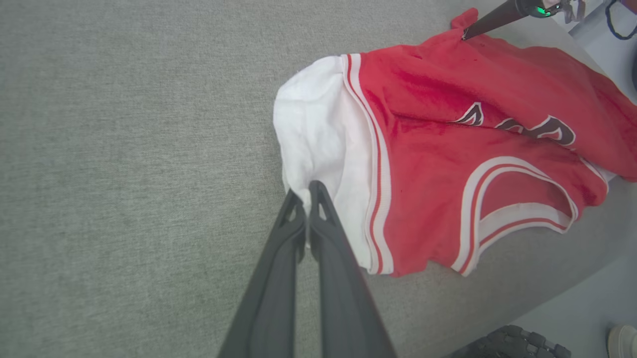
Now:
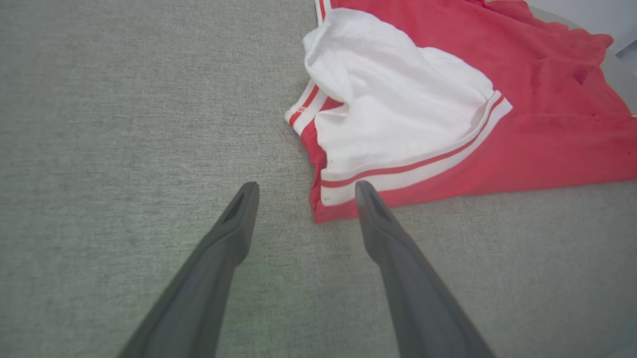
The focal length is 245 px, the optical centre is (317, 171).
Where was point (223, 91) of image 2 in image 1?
[193, 90]
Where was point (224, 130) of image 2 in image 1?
[197, 124]
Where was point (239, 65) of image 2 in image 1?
[206, 65]
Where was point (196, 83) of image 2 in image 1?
[169, 85]
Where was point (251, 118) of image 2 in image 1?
[220, 112]
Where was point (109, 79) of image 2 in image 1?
[90, 86]
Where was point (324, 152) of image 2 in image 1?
moved
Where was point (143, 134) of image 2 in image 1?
[125, 132]
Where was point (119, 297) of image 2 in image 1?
[120, 268]
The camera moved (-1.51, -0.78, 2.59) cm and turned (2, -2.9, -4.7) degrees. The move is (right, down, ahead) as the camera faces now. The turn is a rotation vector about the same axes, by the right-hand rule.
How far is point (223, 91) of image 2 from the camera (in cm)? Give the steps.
Match in image 1: (193, 90)
Lens distortion: small
With the camera's turn undone = (193, 90) rotated by (-2, 2.9, 4.7) degrees = (216, 92)
Disparity in x = 216 - 223 = -7 px, too small to triangulate
Depth ≈ 15.4 cm
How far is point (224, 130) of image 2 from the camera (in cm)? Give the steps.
Match in image 1: (197, 124)
Lens distortion: small
With the camera's turn undone = (197, 124) rotated by (-2, 2.9, 4.7) degrees = (216, 125)
Disparity in x = 216 - 224 = -8 px, too small to triangulate
Depth ≈ 14.2 cm
